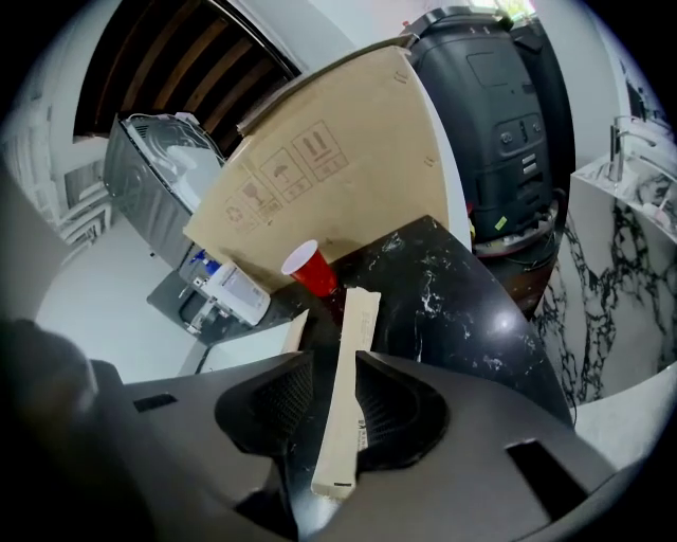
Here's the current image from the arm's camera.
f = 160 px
**Question:** From where the camera stands, is the spot at pixel 241,269 or the spot at pixel 309,174 closer? Answer in a sentence.
**Answer:** The spot at pixel 241,269 and the spot at pixel 309,174 differ in depth, and the closer of them is the spot at pixel 309,174.

**Question:** Depth to the spot at pixel 343,372, please. Answer in a sentence.
**Answer:** The distance between the lens and the spot at pixel 343,372 is 16.0 cm.

**Question:** Range to the spot at pixel 395,194? Answer in a sentence.
**Answer:** The distance from the camera to the spot at pixel 395,194 is 23.6 cm.

**Question:** quick check: the spot at pixel 413,281 or the spot at pixel 415,338 closer to cam? Answer in a sentence.
**Answer:** Between the spot at pixel 413,281 and the spot at pixel 415,338, the one more in the foreground is the spot at pixel 415,338.

**Question:** Estimate the distance that separates the spot at pixel 299,185 and the spot at pixel 241,269. Answer in a sentence.
**Answer:** The Euclidean distance from the spot at pixel 299,185 to the spot at pixel 241,269 measures 26.1 cm.

**Question:** If you stretched a string from the spot at pixel 413,281 straight to the spot at pixel 395,194, how long would it be? Answer in a sentence.
**Answer:** The direct distance between the spot at pixel 413,281 and the spot at pixel 395,194 works out to 14.5 cm.

**Question:** Where along the depth axis is the spot at pixel 299,185, counting from the camera? Answer in a sentence.
**Answer:** The camera sees the spot at pixel 299,185 at a depth of 22.3 cm.

